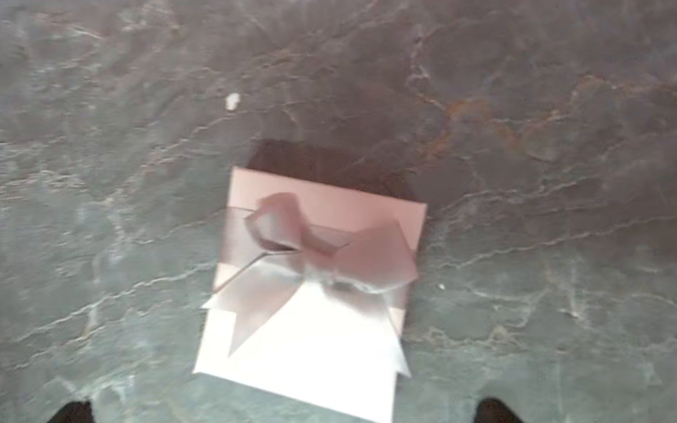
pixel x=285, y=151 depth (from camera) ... 19.6 centimetres.
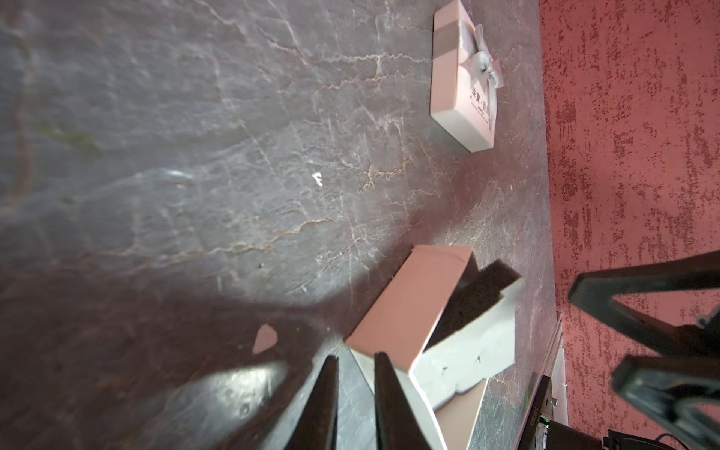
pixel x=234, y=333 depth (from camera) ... 8.0 centimetres.
